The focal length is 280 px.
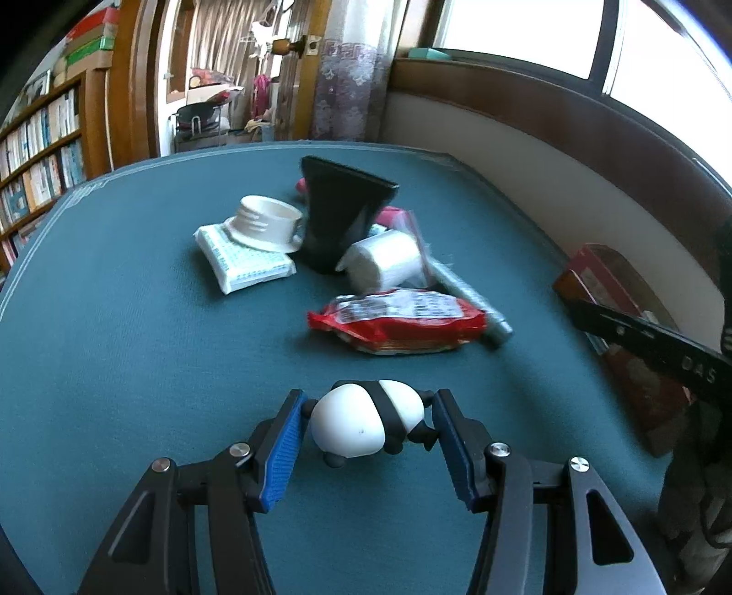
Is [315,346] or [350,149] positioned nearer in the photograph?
[315,346]

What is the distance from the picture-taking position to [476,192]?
1.308 feet

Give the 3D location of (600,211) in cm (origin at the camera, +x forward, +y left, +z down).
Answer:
(29.3, -34.6, -16.5)

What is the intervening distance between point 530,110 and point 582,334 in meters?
0.394

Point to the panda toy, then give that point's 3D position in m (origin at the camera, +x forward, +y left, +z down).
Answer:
[370, 423], at (0.094, 0.000, 0.036)

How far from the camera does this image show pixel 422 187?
352mm

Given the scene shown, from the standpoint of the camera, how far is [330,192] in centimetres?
16.8

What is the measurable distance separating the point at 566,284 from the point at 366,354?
0.233 meters

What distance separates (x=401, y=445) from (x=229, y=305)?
0.135m

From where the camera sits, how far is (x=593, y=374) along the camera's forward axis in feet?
0.621

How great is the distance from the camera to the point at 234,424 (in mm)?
119

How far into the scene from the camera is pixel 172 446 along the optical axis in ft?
0.335

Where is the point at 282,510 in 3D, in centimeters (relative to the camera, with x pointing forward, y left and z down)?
(9.8, 3.8, 8.3)

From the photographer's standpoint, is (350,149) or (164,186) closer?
(164,186)

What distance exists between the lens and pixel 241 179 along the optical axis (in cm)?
28.3

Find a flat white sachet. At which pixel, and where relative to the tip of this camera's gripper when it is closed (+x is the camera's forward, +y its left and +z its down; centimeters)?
[242,261], offset (3.7, 8.3, -7.4)

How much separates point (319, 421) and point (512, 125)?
547 mm

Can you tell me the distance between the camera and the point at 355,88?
1.577ft

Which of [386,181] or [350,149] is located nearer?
[386,181]
